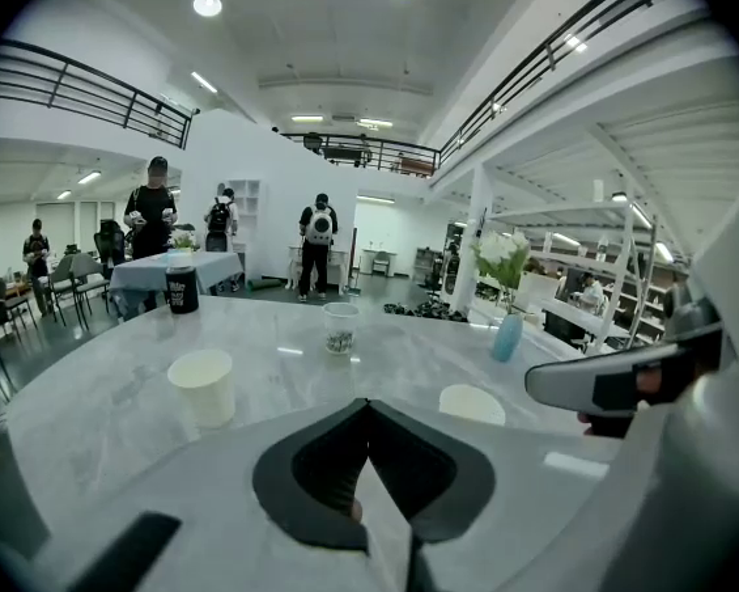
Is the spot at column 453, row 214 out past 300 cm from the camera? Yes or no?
Yes
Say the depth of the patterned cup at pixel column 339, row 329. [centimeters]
35.2
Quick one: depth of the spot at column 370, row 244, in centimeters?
574.1
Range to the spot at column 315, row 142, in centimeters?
448.1
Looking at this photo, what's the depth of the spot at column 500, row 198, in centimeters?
402.3
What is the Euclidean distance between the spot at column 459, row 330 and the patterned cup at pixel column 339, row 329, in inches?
16.0
